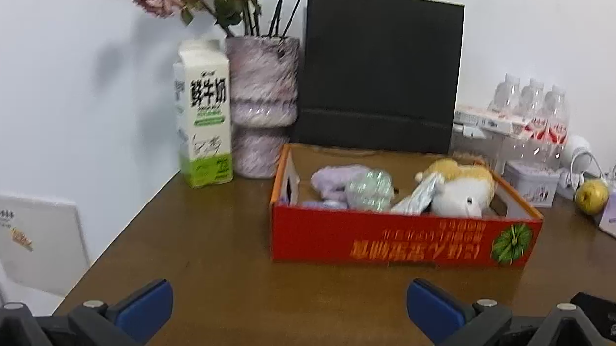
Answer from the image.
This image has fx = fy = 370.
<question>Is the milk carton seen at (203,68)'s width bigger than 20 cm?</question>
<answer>no</answer>
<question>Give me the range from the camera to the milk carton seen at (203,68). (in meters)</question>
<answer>About 0.527 m from the camera.</answer>
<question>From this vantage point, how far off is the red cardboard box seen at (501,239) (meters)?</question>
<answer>0.380 m from the camera.</answer>
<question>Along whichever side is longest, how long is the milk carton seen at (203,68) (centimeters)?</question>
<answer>Best guess, 23.8 cm.</answer>
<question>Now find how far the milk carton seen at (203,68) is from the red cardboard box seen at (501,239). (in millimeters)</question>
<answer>About 476 mm apart.</answer>
